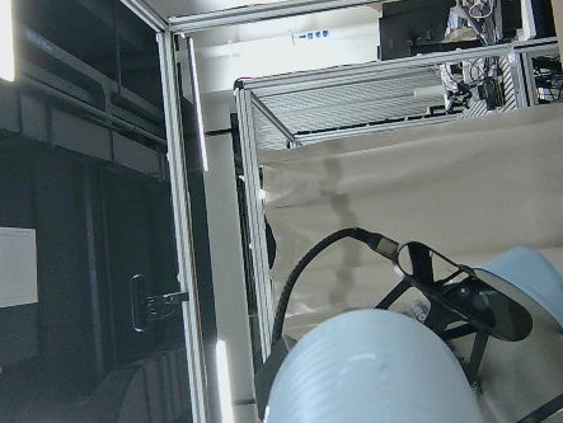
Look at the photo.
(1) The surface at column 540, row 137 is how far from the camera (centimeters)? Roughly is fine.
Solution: Approx. 180 cm
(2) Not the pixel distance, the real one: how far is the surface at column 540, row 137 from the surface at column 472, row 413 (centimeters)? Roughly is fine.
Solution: Approx. 175 cm
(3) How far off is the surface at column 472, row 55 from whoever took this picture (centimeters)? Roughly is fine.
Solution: Approx. 194 cm
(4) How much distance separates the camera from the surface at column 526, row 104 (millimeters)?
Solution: Approx. 1865 mm
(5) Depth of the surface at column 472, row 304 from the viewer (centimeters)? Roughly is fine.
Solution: Approx. 40 cm
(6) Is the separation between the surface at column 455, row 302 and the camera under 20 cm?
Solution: Nope
